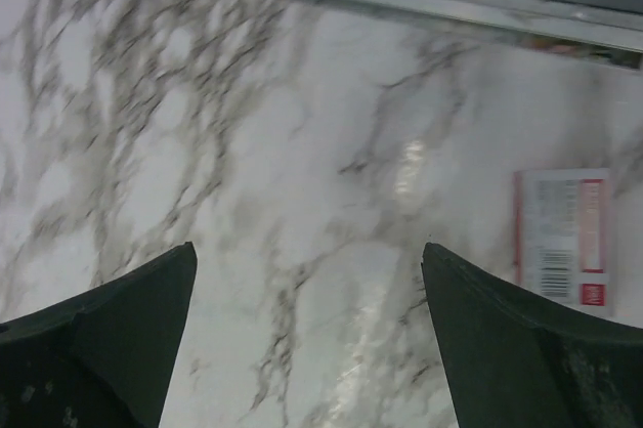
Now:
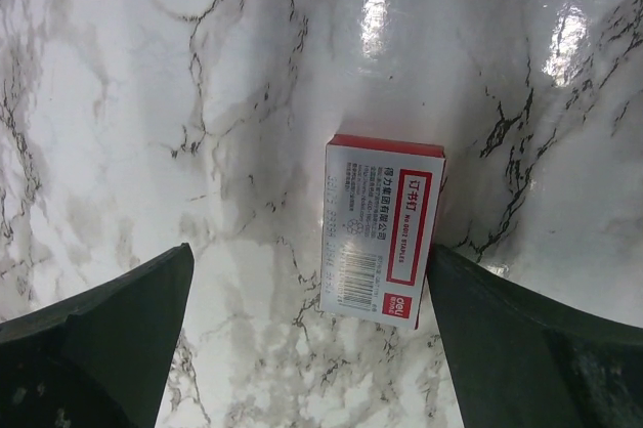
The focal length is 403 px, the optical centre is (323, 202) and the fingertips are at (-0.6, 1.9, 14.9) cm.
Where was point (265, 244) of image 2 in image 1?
[395, 247]
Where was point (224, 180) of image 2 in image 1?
[376, 194]
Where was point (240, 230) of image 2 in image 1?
[377, 234]
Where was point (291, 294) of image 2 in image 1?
[404, 293]
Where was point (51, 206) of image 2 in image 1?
[222, 200]
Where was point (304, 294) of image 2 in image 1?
[415, 293]
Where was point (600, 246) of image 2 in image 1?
out of view
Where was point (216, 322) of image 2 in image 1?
[329, 314]
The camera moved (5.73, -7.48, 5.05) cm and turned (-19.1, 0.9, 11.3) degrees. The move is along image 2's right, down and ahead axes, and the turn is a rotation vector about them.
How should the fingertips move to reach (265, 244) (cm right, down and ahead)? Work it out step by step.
Same point in image 1: (395, 247)
Lens distortion: small
With the camera's turn undone = (395, 247) rotated by (19.1, -0.9, -11.3) degrees = (384, 97)
Parallax in y = 97 - 244 = -147 px
Pixels from centre = 97 - 202 = -105 px
Depth = (focal length * move down - pixels from centre * move ahead) / parallax = (403 * (-7.48) - (-105) * 5.05) / (-147) = (-3014.44 - (-530.25)) / (-147) = -2484.19 / (-147) = 16.9 cm
Right of the camera = (x - centre x) * depth / focal length = (265 - 323) * 16.9 / 403 = -2.4 cm
Down from the camera = (y - centre y) * depth / focal length = (244 - 202) * 16.9 / 403 = 1.8 cm
Offset = (right, down, depth) - fingertips = (-2.4, 1.8, 16.9) - (-0.6, 1.9, 14.9) = (-1.8, -0.1, 2.0) cm
Would the fingertips close on that exact spot? maybe
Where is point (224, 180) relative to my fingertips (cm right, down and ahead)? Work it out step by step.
Same point in image 1: (376, 194)
Lens distortion: small
With the camera's turn undone = (376, 194) rotated by (19.1, -0.9, -11.3) degrees = (356, 44)
Parallax in y = 44 - 180 = -136 px
Pixels from centre = 44 - 202 = -158 px
Depth = (focal length * move down - pixels from centre * move ahead) / parallax = (403 * (-7.48) - (-158) * 5.05) / (-136) = (-3014.44 - (-797.9)) / (-136) = -2216.54 / (-136) = 16.3 cm
Right of the camera = (x - centre x) * depth / focal length = (224 - 323) * 16.3 / 403 = -4.0 cm
Down from the camera = (y - centre y) * depth / focal length = (180 - 202) * 16.3 / 403 = -0.9 cm
Offset = (right, down, depth) - fingertips = (-4.0, -0.9, 16.3) - (-0.6, 1.9, 14.9) = (-3.4, -2.8, 1.4) cm
Would the fingertips close on that exact spot? no
